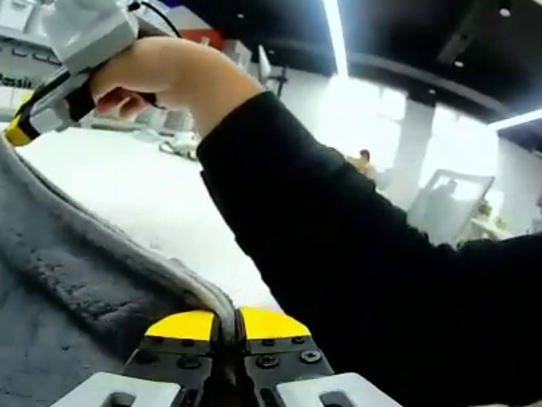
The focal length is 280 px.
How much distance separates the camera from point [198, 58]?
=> 0.183 m
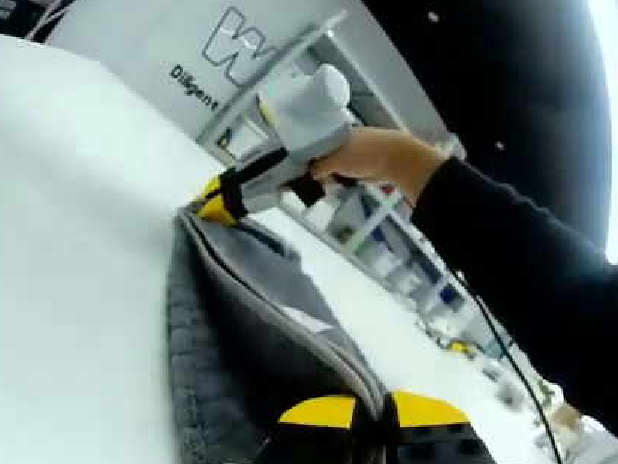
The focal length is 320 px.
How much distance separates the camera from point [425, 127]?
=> 3.444 m
